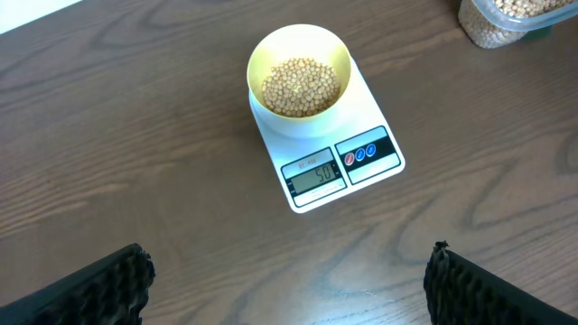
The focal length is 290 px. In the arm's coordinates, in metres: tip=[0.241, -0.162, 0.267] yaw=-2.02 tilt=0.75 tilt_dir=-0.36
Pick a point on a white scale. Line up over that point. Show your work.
White scale: at (330, 163)
Where the gripper would land: (307, 254)
Offset right in the image ≈ 0.029 m
Offset up in the image ≈ 0.107 m
Image right, in the arm's axes = (cos(yaw), sin(yaw)) = (cos(-2.02), sin(-2.02)) = (-0.434, -0.901)
Image up, in the arm's axes = (-sin(yaw), cos(yaw)) = (0.901, -0.434)
Move = offset right · image right + offset up · image up = 0.029 · (-0.434, -0.901) + 0.107 · (0.901, -0.434) = (0.084, -0.073) m
New position = tip + move = (0.241, -0.162) + (0.084, -0.073) = (0.325, -0.235) m
Distance to move = √(0.084² + (-0.073)²) = 0.111 m
Lined up to begin with (within 0.02 m)? 0.111 ≥ 0.02, so no
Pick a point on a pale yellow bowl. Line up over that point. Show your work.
Pale yellow bowl: at (298, 41)
Where the gripper would land: (307, 254)
Offset right in the image ≈ -0.008 m
Offset up in the image ≈ 0.248 m
Image right, in the arm's axes = (cos(yaw), sin(yaw)) = (cos(-2.02), sin(-2.02)) = (-0.434, -0.901)
Image up, in the arm's axes = (-sin(yaw), cos(yaw)) = (0.901, -0.434)
Move = offset right · image right + offset up · image up = -0.008 · (-0.434, -0.901) + 0.248 · (0.901, -0.434) = (0.227, -0.100) m
New position = tip + move = (0.241, -0.162) + (0.227, -0.100) = (0.468, -0.262) m
Distance to move = √(0.227² + (-0.100)²) = 0.248 m
Lined up to begin with (within 0.02 m)? 0.248 ≥ 0.02, so no
